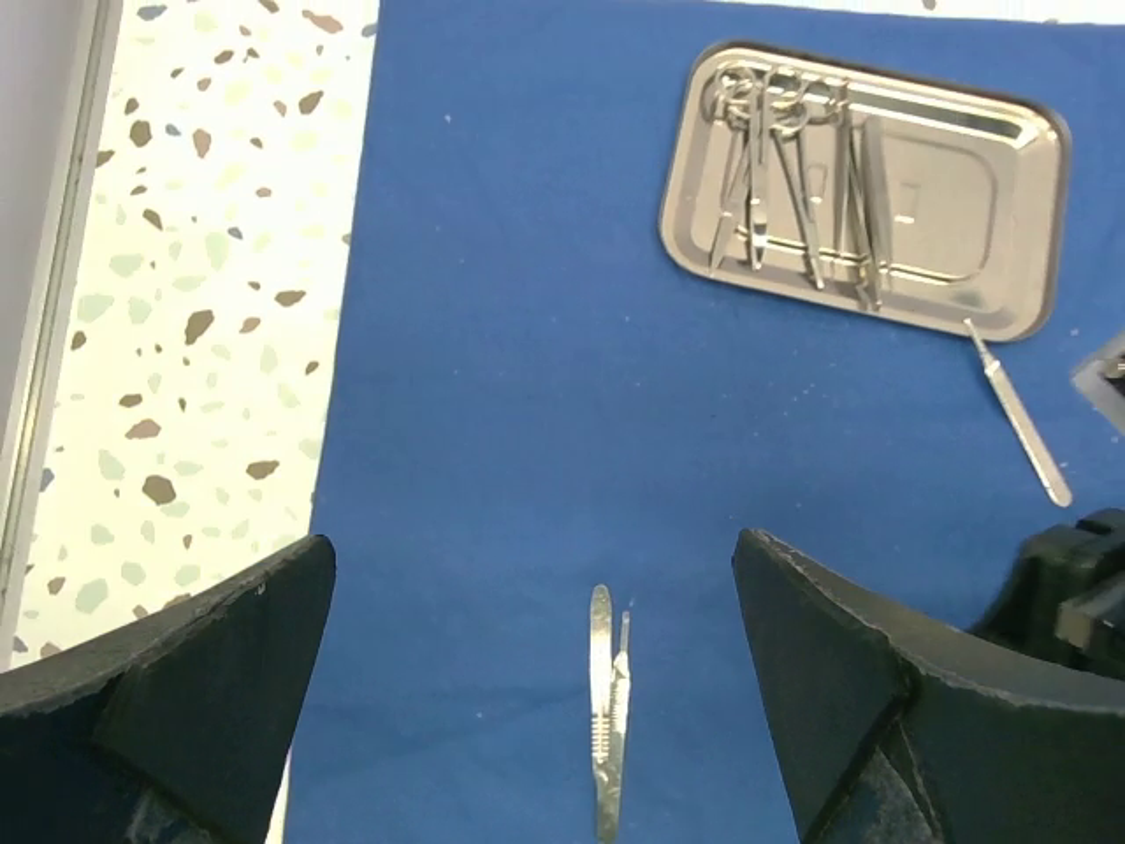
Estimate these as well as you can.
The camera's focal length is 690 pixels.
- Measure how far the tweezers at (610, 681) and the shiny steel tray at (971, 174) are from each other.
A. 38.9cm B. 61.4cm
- A
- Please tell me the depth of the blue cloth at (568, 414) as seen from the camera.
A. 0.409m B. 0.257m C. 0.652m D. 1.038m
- A
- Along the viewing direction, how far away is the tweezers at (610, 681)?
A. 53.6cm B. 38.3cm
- B
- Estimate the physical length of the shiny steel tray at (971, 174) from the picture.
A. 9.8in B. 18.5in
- A
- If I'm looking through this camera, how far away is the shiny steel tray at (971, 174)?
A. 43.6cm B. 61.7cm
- A
